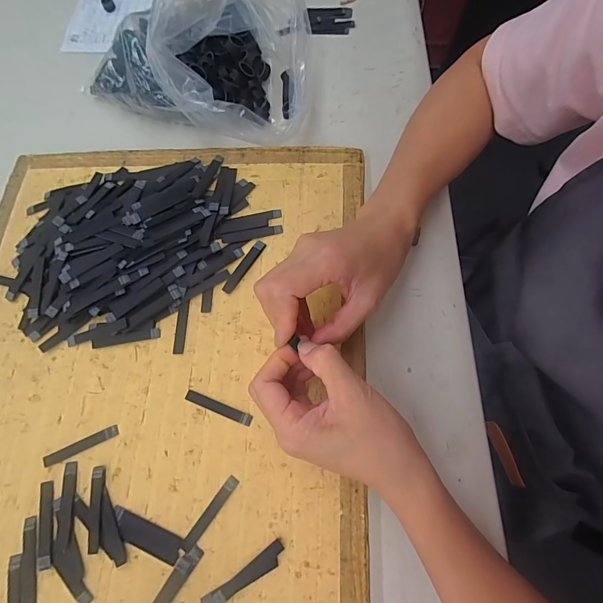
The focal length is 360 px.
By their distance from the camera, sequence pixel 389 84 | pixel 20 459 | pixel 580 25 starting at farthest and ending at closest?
1. pixel 389 84
2. pixel 20 459
3. pixel 580 25

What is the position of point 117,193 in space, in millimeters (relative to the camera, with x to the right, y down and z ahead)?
(-191, -112, 383)

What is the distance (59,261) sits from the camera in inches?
13.73

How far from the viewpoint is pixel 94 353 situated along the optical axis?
1.101 ft

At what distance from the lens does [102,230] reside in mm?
362

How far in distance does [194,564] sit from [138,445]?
0.100 m

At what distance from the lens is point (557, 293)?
10.48 inches

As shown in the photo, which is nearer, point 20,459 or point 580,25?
point 580,25

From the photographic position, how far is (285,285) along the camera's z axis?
23.7 centimetres

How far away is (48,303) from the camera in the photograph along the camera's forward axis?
343 mm

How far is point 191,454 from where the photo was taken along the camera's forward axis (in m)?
0.302

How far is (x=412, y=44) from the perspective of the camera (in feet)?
1.488

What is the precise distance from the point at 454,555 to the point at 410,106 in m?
0.431

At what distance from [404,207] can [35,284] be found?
351mm

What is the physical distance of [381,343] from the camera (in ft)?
1.093

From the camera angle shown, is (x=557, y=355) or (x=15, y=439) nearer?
(x=557, y=355)

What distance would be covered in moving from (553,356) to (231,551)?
283 mm

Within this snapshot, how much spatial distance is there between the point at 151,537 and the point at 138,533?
0.033 ft

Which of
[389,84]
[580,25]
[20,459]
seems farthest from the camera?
[389,84]

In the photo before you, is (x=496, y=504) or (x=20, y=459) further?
(x=20, y=459)

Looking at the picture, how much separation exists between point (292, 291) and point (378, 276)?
73 mm

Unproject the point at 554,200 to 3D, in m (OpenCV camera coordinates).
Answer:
(0.204, -0.082, 0.287)

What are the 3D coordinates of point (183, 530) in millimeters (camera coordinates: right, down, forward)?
(-90, 176, 284)
